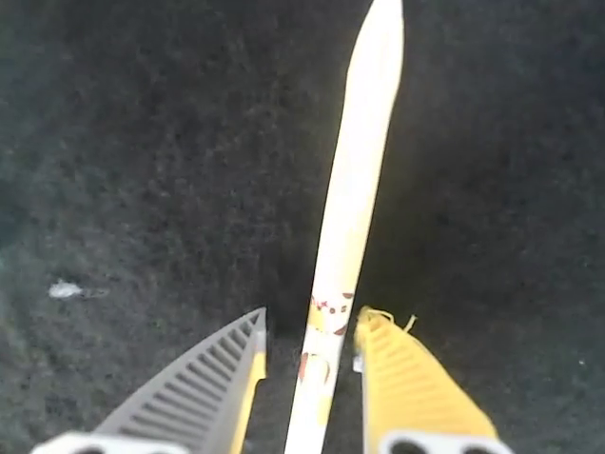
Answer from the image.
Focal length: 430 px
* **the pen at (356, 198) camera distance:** 0.126 m
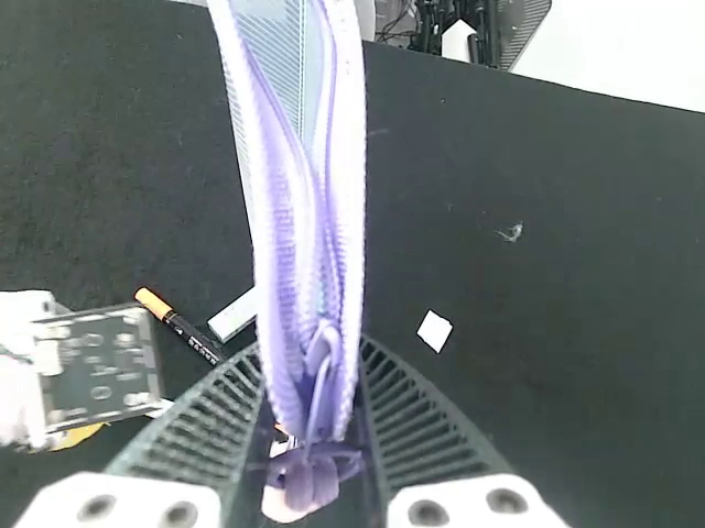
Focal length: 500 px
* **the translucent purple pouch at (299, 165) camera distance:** 0.105 m
